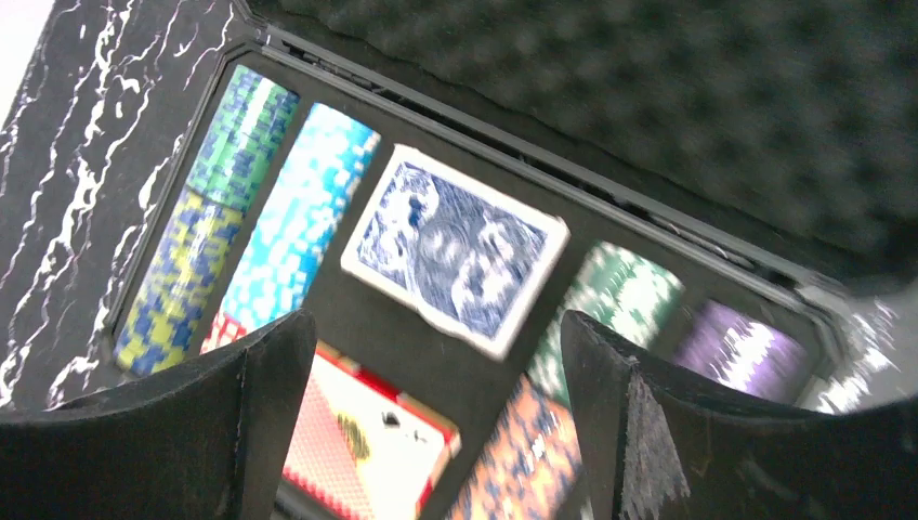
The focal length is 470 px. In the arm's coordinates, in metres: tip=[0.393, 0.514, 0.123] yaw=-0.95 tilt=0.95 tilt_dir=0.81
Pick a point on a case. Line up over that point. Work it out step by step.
Case: at (690, 127)
Spot straight below the gripper: (461, 314)
Error right in the picture ≈ 0.083 m
Error up in the picture ≈ 0.066 m
Picture right, in the arm's axes = (cos(yaw), sin(yaw)) = (cos(-0.95), sin(-0.95)) = (0.582, -0.813)
Picture up, in the arm's axes = (-sin(yaw), cos(yaw)) = (0.813, 0.582)
Move = error right · picture right + error up · picture up = 0.083 · (0.582, -0.813) + 0.066 · (0.813, 0.582) = (0.102, -0.029) m
Goal = tip + move = (0.393, 0.514) + (0.102, -0.029) = (0.495, 0.485) m
Distance to move = √(0.102² + (-0.029)²) = 0.106 m
Lined up before the move (within 0.02 m)? 0.106 ≥ 0.02, so no
